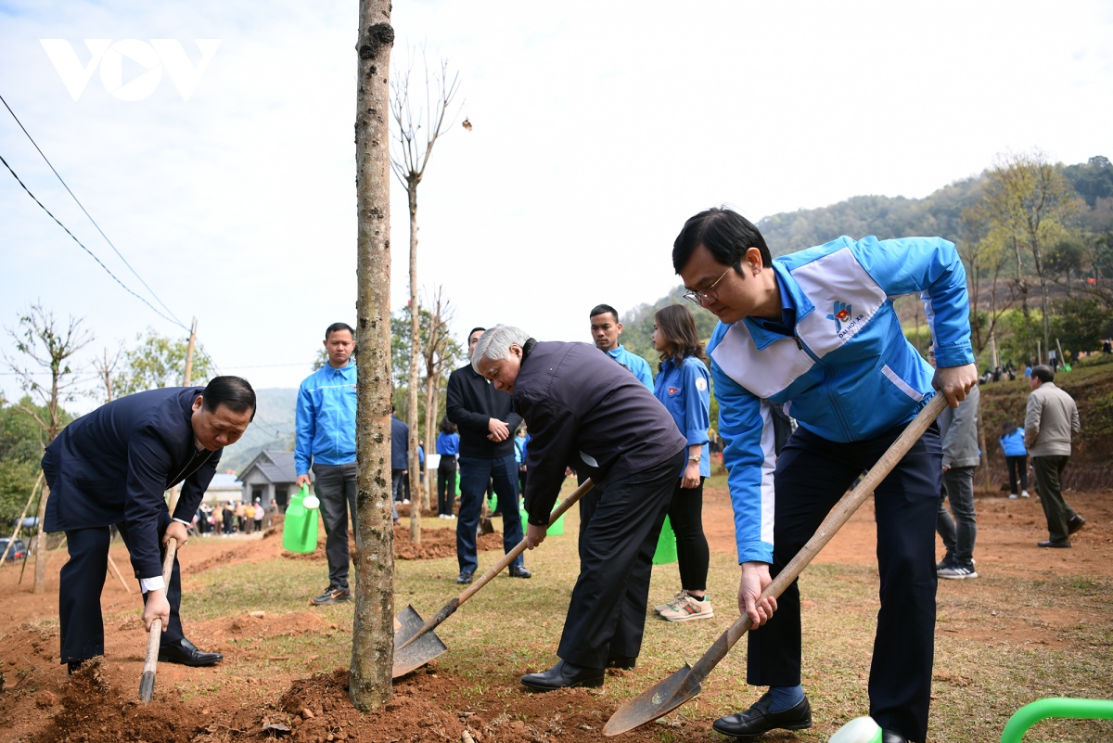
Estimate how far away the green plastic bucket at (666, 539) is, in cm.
471.9
